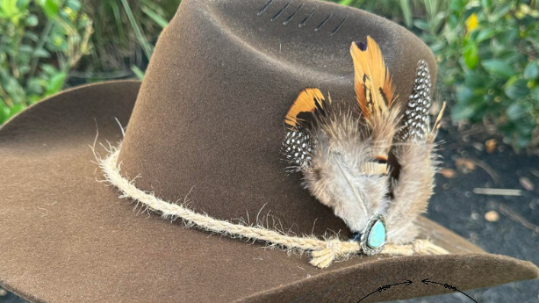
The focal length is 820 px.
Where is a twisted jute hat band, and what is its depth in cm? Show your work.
Pixel: (253, 233)
Endpoints: (105, 177), (445, 251)
Apparent span = √((445 - 105)² + (251 - 177)²) = 348 px
True span ≈ 18.3 cm
Depth = focal length · true span / apparent span = 820 · 18.3 / 348 = 43.1 cm
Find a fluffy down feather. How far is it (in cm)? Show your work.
Pixel: (348, 169)
Endpoints: (346, 117), (352, 231)
Apparent span = √((352 - 346)² + (231 - 117)²) = 114 px
True span ≈ 6.0 cm
Depth = focal length · true span / apparent span = 820 · 6.0 / 114 = 43.2 cm
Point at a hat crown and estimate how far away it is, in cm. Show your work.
Pixel: (250, 99)
Endpoints: (142, 189), (358, 10)
Apparent span = √((358 - 142)² + (189 - 10)²) = 281 px
True span ≈ 14.8 cm
Depth = focal length · true span / apparent span = 820 · 14.8 / 281 = 43.2 cm
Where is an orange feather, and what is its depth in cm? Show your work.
Pixel: (371, 79)
Endpoints: (367, 36), (372, 120)
Apparent span = √((372 - 367)² + (120 - 36)²) = 84 px
True span ≈ 4.3 cm
Depth = focal length · true span / apparent span = 820 · 4.3 / 84 = 42.0 cm
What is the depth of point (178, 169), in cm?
43.9
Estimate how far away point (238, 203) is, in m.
0.432
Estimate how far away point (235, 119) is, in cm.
42.0
